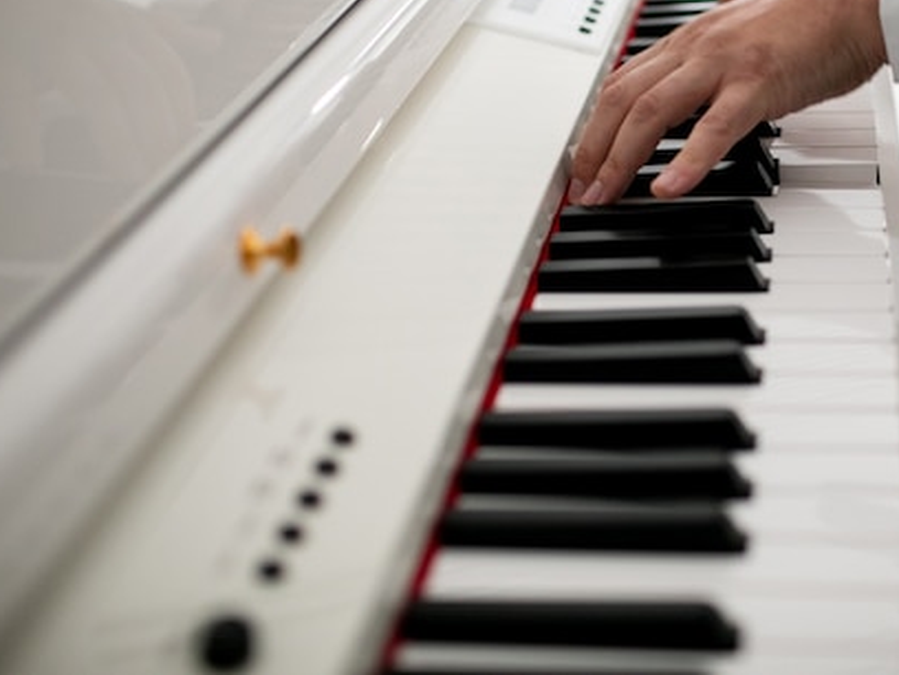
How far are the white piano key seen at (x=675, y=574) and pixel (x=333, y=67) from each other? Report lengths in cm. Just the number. 25.0
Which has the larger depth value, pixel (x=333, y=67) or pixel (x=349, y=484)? pixel (x=333, y=67)
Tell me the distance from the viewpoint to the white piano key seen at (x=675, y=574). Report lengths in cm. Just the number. 51.2
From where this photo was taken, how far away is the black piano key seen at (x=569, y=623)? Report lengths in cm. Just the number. 49.6
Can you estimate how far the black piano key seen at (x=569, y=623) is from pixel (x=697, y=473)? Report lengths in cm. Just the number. 6.7
